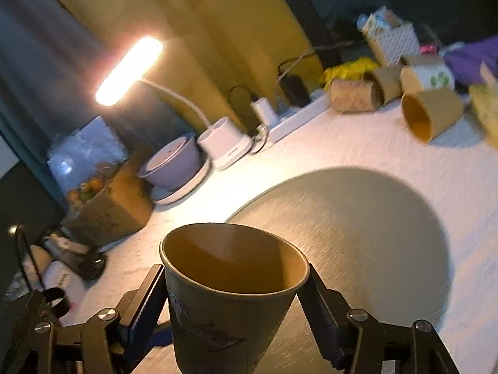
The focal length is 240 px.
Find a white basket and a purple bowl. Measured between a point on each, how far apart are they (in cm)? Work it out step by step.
White basket: at (399, 42), depth ~ 29.3 cm
Purple bowl: at (176, 164), depth ~ 50.7 cm
Offset across the image ~ 49.8 cm
Depth offset = 50.7 - 29.3 = 21.4 cm
Total distance = sqrt(offset across the image**2 + depth offset**2) = sqrt(49.8**2 + 21.4**2) = 54.2 cm
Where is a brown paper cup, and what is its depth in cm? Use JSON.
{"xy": [234, 280], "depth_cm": 13.8}
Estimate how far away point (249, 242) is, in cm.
13.7
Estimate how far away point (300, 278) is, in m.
0.10
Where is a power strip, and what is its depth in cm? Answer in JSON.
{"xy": [320, 105], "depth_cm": 46.2}
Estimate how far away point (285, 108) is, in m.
0.50
